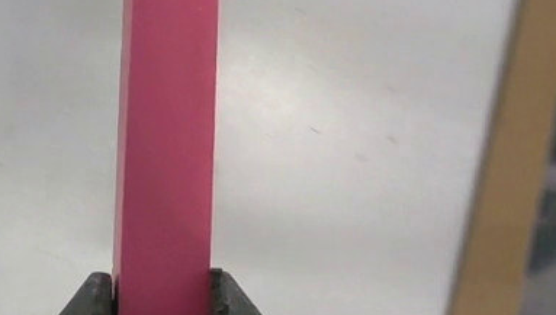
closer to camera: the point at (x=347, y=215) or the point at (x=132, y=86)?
The point at (x=132, y=86) sits closer.

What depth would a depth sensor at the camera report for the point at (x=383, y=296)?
Depth: 33.1 centimeters.

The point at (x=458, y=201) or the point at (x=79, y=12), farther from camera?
The more distant is the point at (x=458, y=201).

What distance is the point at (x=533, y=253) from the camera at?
34.4 centimeters or so.

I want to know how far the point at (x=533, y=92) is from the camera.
Somewhere near 31.8 centimeters.

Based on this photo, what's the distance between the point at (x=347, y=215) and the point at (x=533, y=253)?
10.3 centimeters or so.

